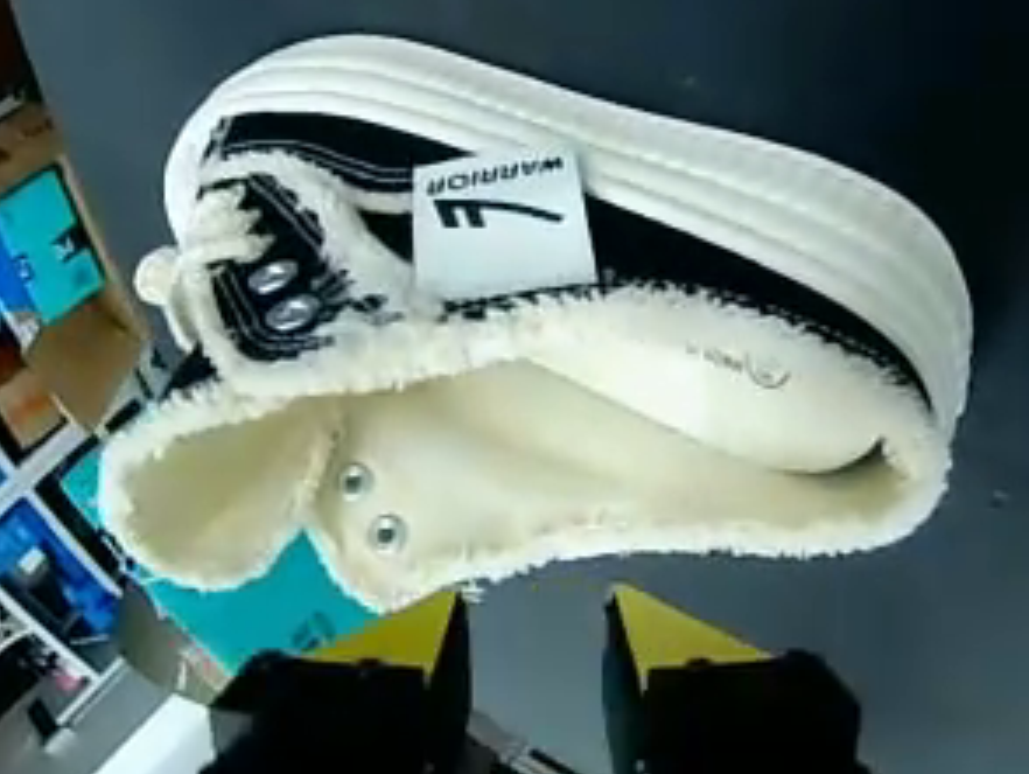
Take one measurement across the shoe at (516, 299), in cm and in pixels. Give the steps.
Real size ≈ 12.9 cm
Edge pixels: (474, 59), (563, 562)
Size in the image = √((563 − 474)² + (562 − 59)²) = 511 px
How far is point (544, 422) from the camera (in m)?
0.200
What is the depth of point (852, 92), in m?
0.134
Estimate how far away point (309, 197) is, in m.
0.167
